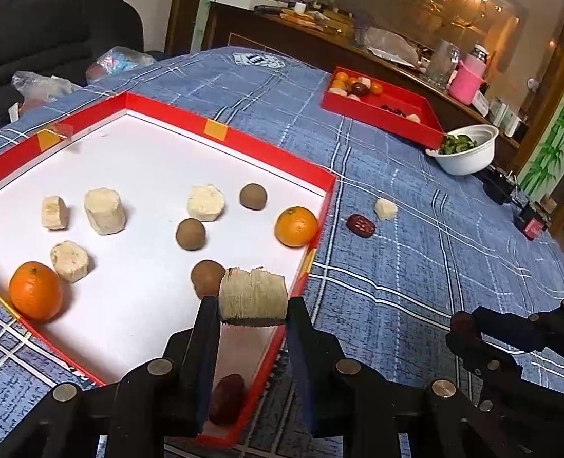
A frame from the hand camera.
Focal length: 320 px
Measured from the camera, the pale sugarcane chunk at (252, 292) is 11 centimetres away.
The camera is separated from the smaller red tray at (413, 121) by 51 centimetres.
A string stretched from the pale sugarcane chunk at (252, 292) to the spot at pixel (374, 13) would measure 117 centimetres.
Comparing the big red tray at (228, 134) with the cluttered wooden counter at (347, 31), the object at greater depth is the cluttered wooden counter.
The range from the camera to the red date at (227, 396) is 15 centimetres.
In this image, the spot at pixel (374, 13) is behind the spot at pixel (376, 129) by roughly 36 centimetres.
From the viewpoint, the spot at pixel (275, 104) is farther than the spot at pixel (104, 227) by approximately 28 centimetres.
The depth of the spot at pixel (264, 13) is 90 centimetres.
